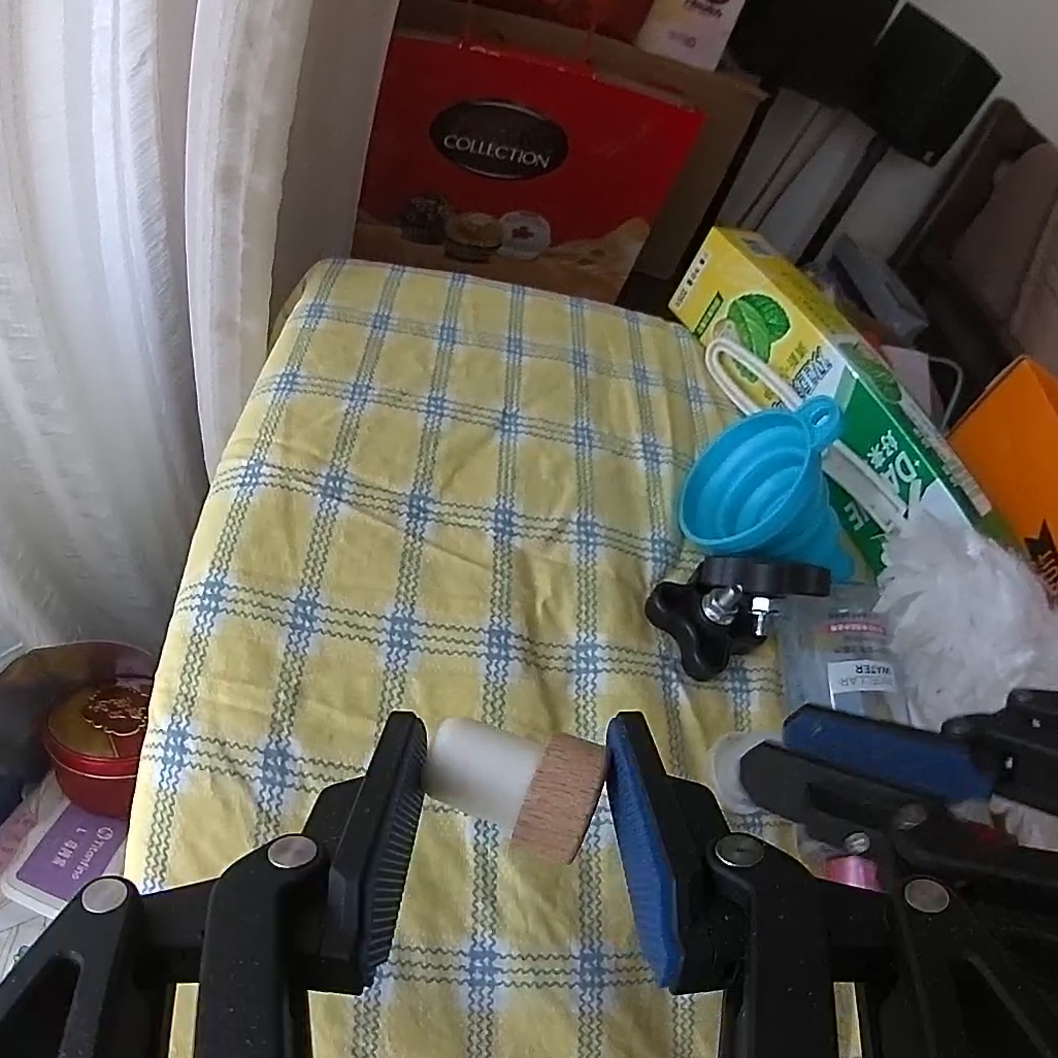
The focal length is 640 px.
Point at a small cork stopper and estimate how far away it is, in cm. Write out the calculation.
Pixel: (560, 798)
Opposite edges: (529, 785), (594, 810)
Size in the image = √((594 − 529)² + (810 − 785)²) = 70 px
Actual size ≈ 1.2 cm
Depth = focal length × actual size ÷ size in the image = 640 × 1.2 ÷ 70 = 11.0 cm
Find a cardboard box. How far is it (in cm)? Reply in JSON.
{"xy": [732, 100], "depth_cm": 48.5}
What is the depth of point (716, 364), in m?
0.295
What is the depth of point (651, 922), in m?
0.075
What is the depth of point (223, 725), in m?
0.158
